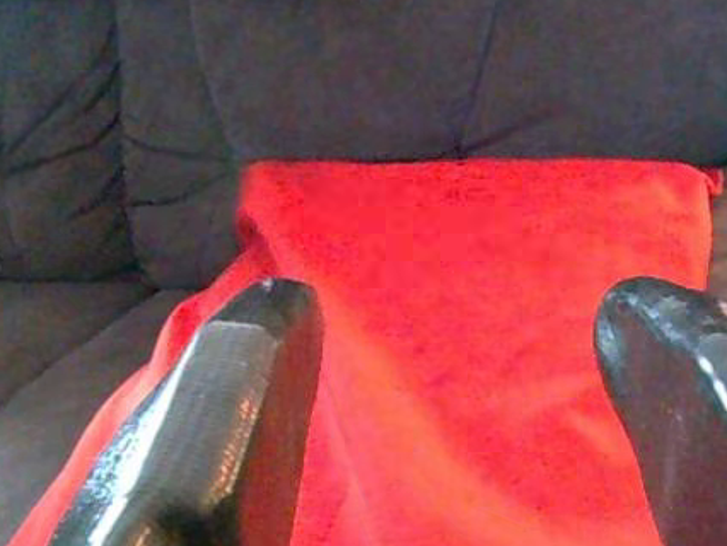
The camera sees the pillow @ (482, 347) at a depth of 345 mm.
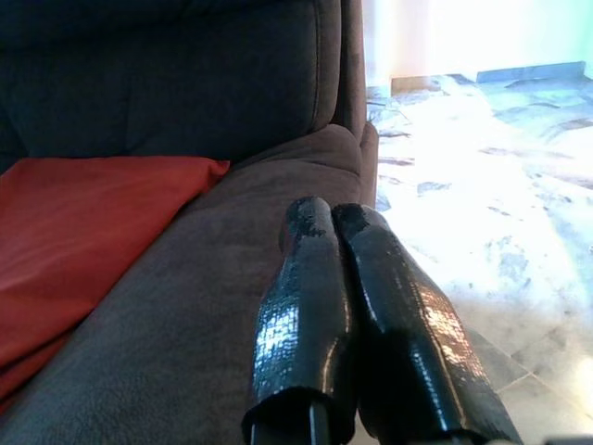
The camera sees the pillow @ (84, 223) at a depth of 395 mm.
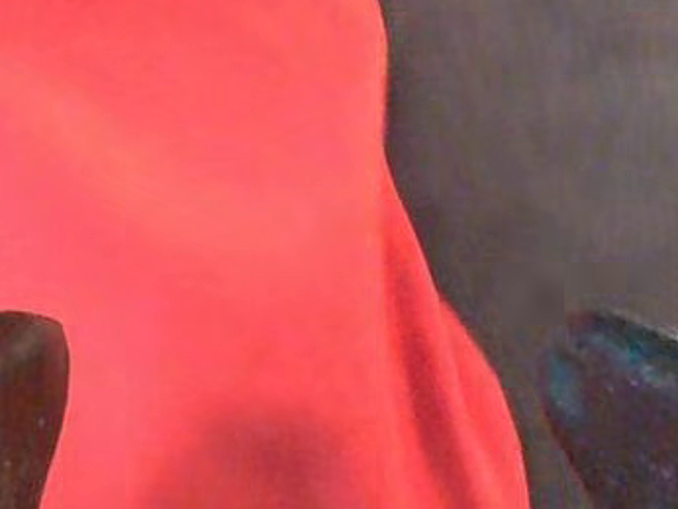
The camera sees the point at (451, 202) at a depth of 293 mm.
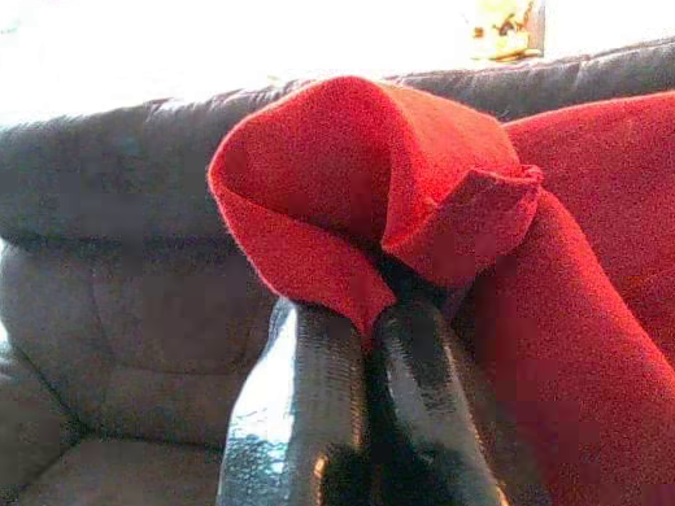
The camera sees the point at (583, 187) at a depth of 109 mm.
